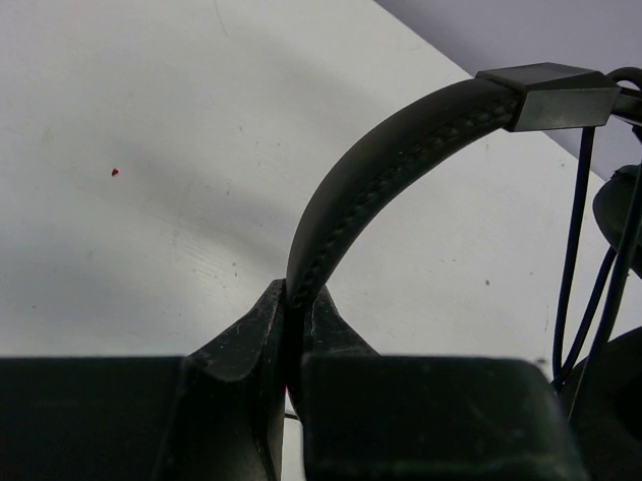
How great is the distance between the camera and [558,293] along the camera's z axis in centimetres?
51.5

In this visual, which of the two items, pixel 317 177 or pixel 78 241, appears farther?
pixel 317 177

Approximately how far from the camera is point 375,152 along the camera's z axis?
9.6cm

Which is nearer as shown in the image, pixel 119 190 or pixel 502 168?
pixel 119 190

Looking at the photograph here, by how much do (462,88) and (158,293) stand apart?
11.61 inches

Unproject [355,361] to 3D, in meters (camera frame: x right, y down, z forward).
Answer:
(0.003, 0.010, 0.034)

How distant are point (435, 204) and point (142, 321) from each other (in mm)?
316

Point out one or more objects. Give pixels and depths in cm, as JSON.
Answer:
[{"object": "headphones", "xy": [384, 162], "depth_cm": 9.3}, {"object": "earcup", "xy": [624, 206], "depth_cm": 12.1}]

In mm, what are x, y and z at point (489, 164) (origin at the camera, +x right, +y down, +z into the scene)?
(202, -91, 480)

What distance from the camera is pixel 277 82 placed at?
1.239 feet

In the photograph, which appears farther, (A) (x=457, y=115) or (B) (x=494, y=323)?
(B) (x=494, y=323)

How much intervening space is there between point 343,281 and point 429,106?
306 millimetres

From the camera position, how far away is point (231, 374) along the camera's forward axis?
0.212 feet

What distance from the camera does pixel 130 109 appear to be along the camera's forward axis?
325 mm

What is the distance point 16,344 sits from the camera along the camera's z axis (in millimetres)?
284

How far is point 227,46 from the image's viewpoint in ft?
1.18

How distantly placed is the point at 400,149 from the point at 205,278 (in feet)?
0.92

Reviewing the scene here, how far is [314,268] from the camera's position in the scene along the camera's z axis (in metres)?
0.10
